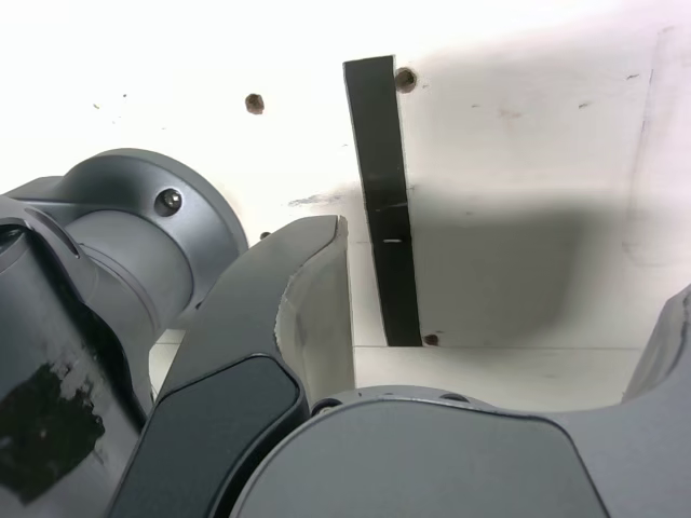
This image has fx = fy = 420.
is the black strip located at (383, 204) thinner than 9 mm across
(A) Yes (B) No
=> B
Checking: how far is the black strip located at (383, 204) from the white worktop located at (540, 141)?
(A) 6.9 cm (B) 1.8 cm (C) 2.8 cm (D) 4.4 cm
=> A
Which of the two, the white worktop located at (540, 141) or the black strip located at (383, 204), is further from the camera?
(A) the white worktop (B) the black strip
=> B
